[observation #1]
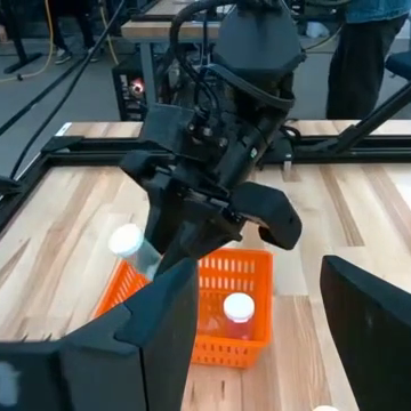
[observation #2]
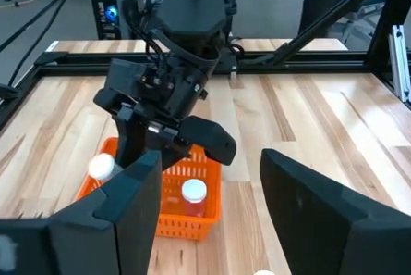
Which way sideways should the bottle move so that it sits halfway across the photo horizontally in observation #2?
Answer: Right
